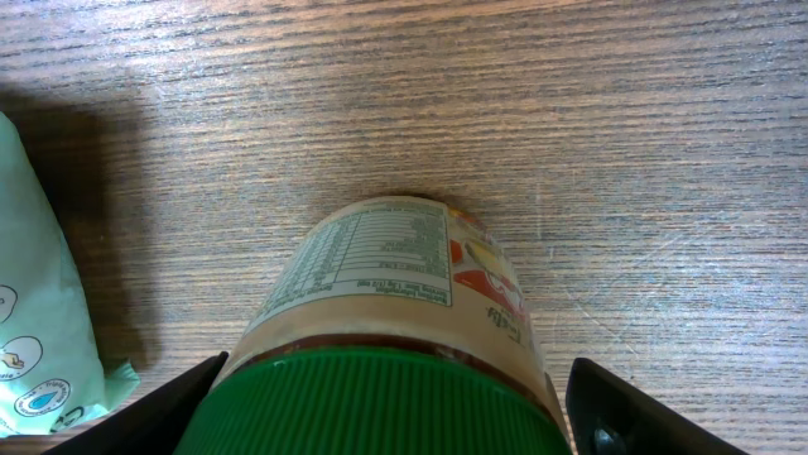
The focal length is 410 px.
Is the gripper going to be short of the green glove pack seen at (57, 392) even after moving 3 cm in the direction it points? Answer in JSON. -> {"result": false}
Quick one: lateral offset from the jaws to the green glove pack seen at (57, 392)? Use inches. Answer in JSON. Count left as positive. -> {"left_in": 4.0}
